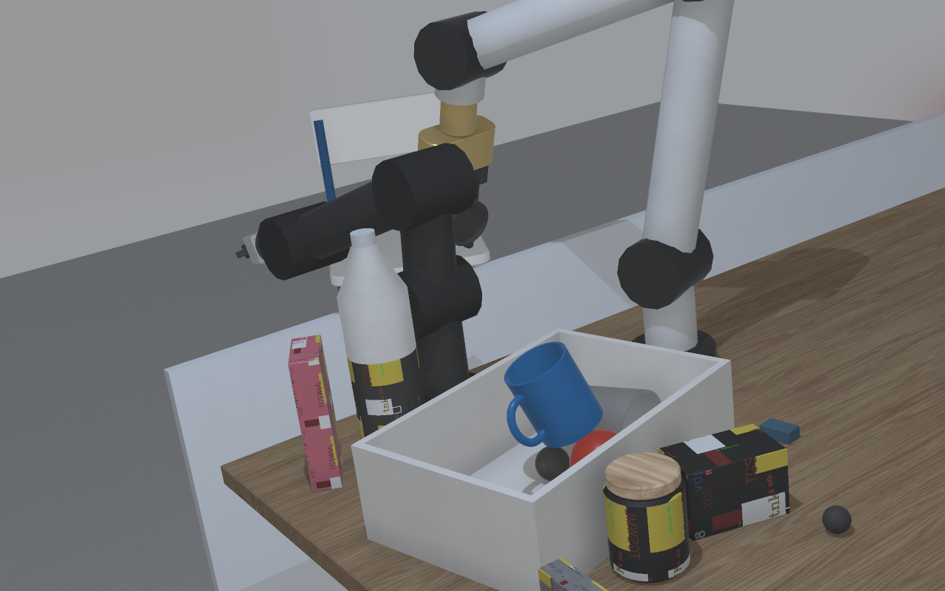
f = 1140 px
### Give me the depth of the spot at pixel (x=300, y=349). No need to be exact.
Seen from the camera, the spot at pixel (x=300, y=349) lies at a depth of 5 feet.

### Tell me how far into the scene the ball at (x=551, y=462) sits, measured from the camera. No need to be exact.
Measured from the camera, the ball at (x=551, y=462) is 4 feet away.

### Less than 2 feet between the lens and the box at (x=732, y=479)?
no

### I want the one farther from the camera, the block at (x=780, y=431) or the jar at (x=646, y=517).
As for the block at (x=780, y=431) and the jar at (x=646, y=517), the farther away is the block.

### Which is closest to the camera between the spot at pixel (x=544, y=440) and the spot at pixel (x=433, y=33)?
Between the spot at pixel (x=544, y=440) and the spot at pixel (x=433, y=33), the one that comes first in depth is the spot at pixel (x=544, y=440).

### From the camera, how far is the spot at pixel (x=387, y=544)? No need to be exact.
Seen from the camera, the spot at pixel (x=387, y=544) lies at a depth of 4 feet.

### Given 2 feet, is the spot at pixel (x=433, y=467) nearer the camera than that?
no

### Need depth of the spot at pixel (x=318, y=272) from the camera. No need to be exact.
From where the picture was taken, the spot at pixel (x=318, y=272) is about 16 feet away.

